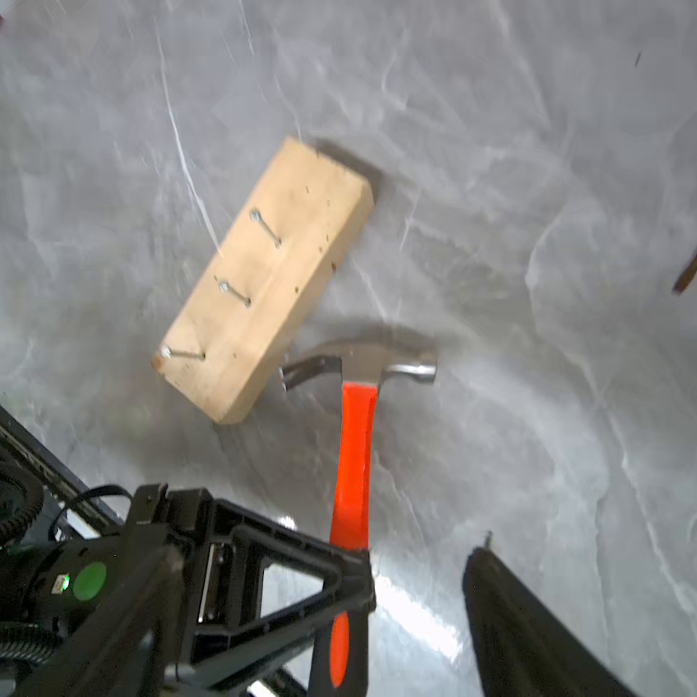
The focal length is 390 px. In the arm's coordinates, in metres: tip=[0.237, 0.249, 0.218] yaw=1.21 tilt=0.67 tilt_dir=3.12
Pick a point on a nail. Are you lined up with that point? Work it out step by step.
Nail: at (258, 219)
Going straight down, the gripper lands at: (391, 467)
Error right in the picture ≈ -0.090 m
Error up in the picture ≈ 0.169 m
Picture right, in the arm's axes = (cos(yaw), sin(yaw)) = (cos(1.21), sin(1.21)) = (0.353, 0.936)
Picture up, in the arm's axes = (-sin(yaw), cos(yaw)) = (-0.936, 0.353)
Move = error right × picture right + error up × picture up = -0.090 × (0.353, 0.936) + 0.169 × (-0.936, 0.353) = (-0.190, -0.025) m
Target = tip + move = (0.237, 0.249) + (-0.190, -0.025) = (0.047, 0.224) m
Distance to move = √((-0.190)² + (-0.025)²) = 0.192 m
Lined up (within 0.02 m)? 0.192 ≥ 0.02, so no
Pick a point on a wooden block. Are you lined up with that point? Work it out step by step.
Wooden block: at (312, 197)
Going straight down, the gripper lands at: (391, 467)
Error right in the picture ≈ -0.051 m
Error up in the picture ≈ 0.187 m
Picture right, in the arm's axes = (cos(yaw), sin(yaw)) = (cos(1.21), sin(1.21)) = (0.353, 0.936)
Picture up, in the arm's axes = (-sin(yaw), cos(yaw)) = (-0.936, 0.353)
Move = error right × picture right + error up × picture up = -0.051 × (0.353, 0.936) + 0.187 × (-0.936, 0.353) = (-0.193, 0.018) m
Target = tip + move = (0.237, 0.249) + (-0.193, 0.018) = (0.044, 0.267) m
Distance to move = √((-0.193)² + 0.018²) = 0.194 m
Lined up (within 0.02 m)? 0.194 ≥ 0.02, so no
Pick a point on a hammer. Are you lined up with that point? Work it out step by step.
Hammer: at (366, 361)
Going straight down, the gripper lands at: (391, 467)
Error right in the picture ≈ -0.016 m
Error up in the picture ≈ 0.073 m
Picture right, in the arm's axes = (cos(yaw), sin(yaw)) = (cos(1.21), sin(1.21)) = (0.353, 0.936)
Picture up, in the arm's axes = (-sin(yaw), cos(yaw)) = (-0.936, 0.353)
Move = error right × picture right + error up × picture up = -0.016 × (0.353, 0.936) + 0.073 × (-0.936, 0.353) = (-0.074, 0.011) m
Target = tip + move = (0.237, 0.249) + (-0.074, 0.011) = (0.163, 0.260) m
Distance to move = √((-0.074)² + 0.011²) = 0.075 m
Lined up (within 0.02 m)? 0.075 ≥ 0.02, so no
